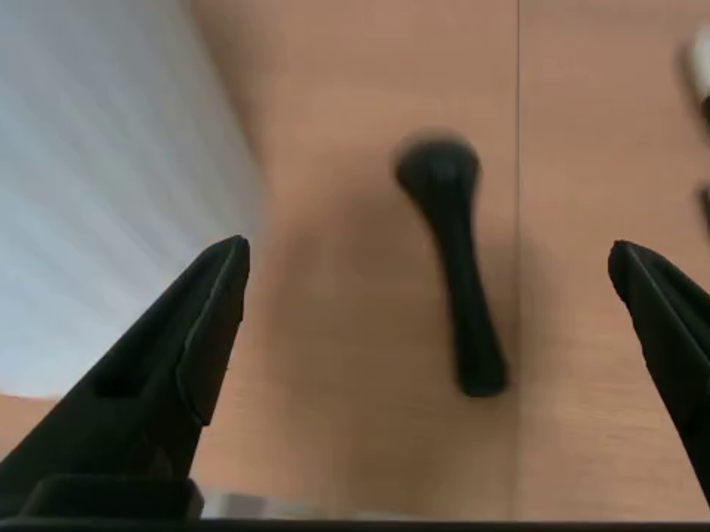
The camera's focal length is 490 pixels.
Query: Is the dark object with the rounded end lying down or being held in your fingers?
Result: It is lying down and is not being held by your fingers.
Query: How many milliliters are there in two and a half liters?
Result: There are 2,500 milliliters in two and a half liters.
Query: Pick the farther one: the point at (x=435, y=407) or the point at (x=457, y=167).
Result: The point at (x=457, y=167)
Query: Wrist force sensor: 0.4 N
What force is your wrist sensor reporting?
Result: 0.4 N
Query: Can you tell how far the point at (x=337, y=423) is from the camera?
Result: 23.5 cm
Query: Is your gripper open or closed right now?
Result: Your gripper is open, with its two fingers spread wide apart.
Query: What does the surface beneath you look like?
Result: It is a flat, light brown surface that looks like wood, with a thin dark seam running across it.
